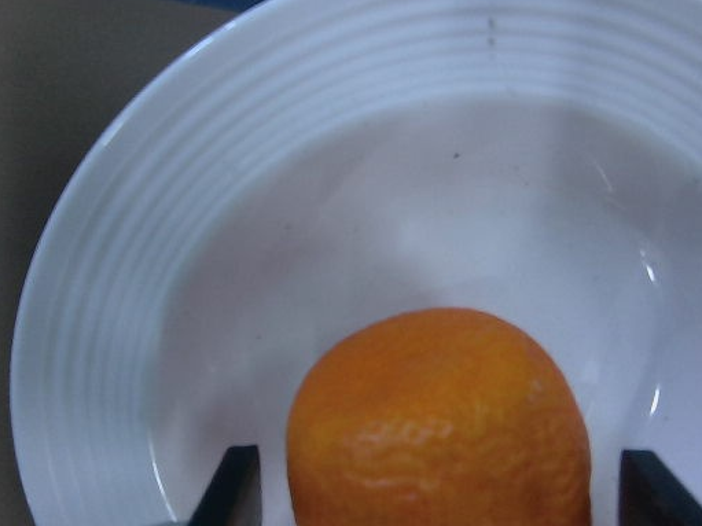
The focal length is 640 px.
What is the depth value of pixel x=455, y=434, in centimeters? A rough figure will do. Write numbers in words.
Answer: twelve centimetres
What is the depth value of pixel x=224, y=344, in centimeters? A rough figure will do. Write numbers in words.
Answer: seventeen centimetres
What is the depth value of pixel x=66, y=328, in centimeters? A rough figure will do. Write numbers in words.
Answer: fifteen centimetres
